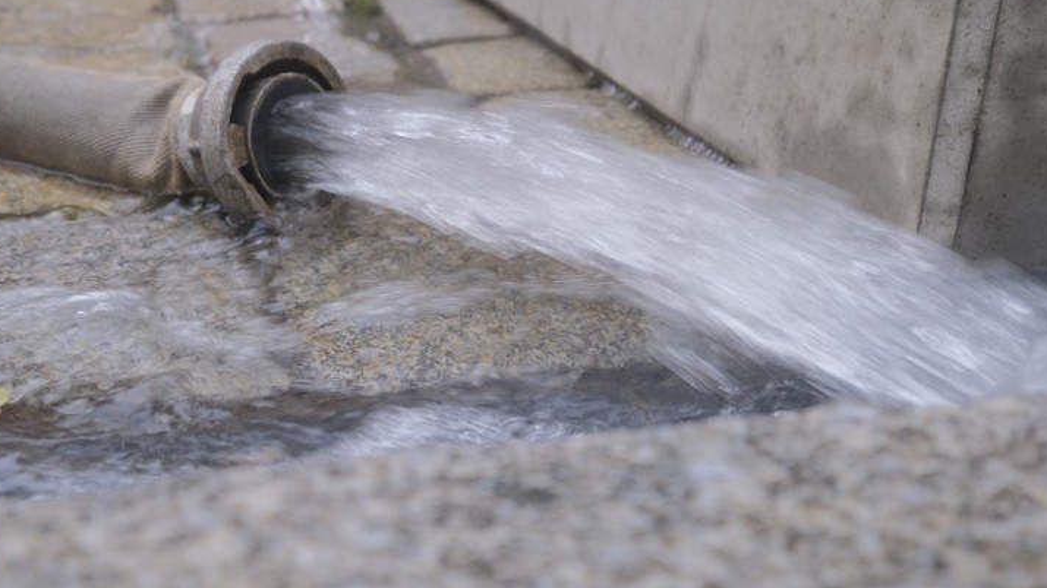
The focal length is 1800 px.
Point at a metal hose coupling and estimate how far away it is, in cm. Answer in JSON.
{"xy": [245, 120], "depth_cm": 100.7}
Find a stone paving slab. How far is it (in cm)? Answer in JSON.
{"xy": [57, 29], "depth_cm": 135.7}
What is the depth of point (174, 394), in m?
0.835
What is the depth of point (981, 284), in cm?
89.5
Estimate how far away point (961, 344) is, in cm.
86.4
